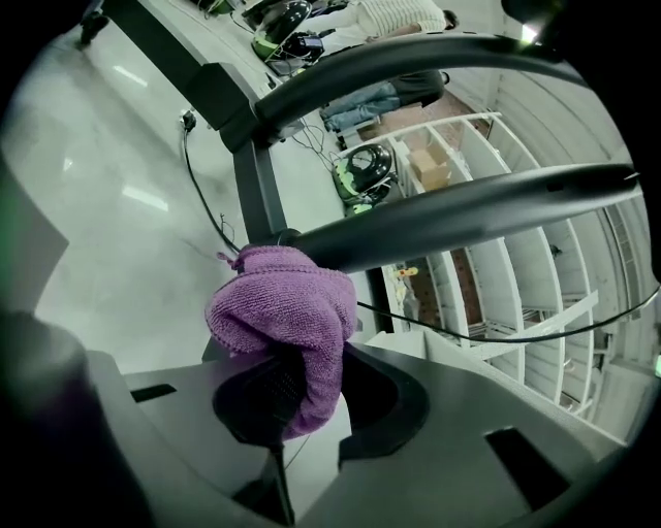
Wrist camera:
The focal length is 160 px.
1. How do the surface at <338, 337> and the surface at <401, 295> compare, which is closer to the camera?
The surface at <338, 337>.
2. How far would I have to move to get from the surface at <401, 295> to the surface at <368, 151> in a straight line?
39.0 inches.
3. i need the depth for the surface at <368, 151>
32.8 inches.
